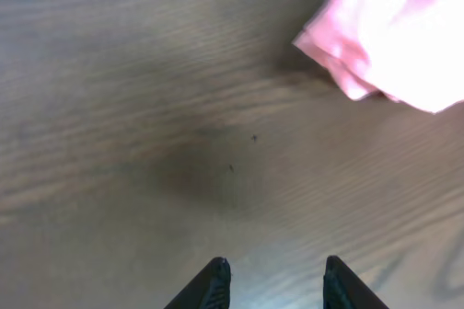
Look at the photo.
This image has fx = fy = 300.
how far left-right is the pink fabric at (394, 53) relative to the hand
Probably 9.4 cm right.

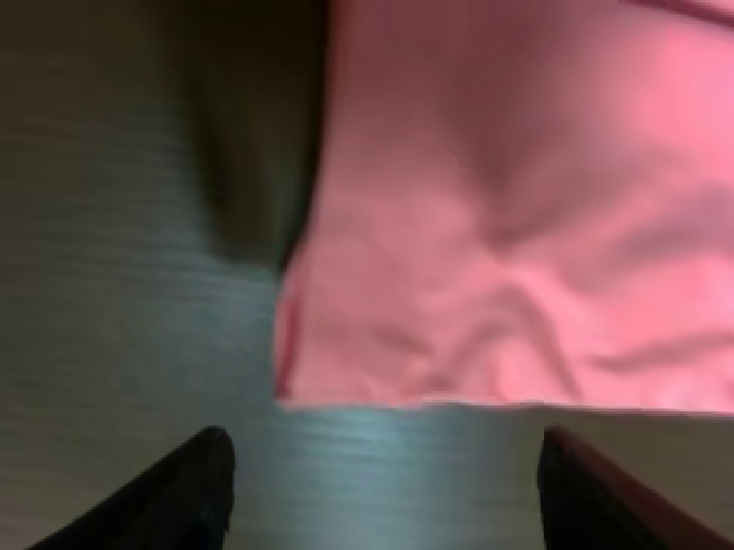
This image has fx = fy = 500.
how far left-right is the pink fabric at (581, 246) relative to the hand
Probably 5.4 cm right.

